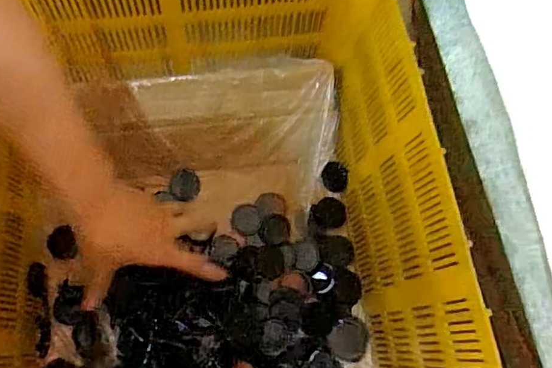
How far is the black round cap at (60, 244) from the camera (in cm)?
52.1
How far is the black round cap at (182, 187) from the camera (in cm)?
55.6
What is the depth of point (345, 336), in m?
0.487
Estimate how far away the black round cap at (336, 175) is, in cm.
54.7
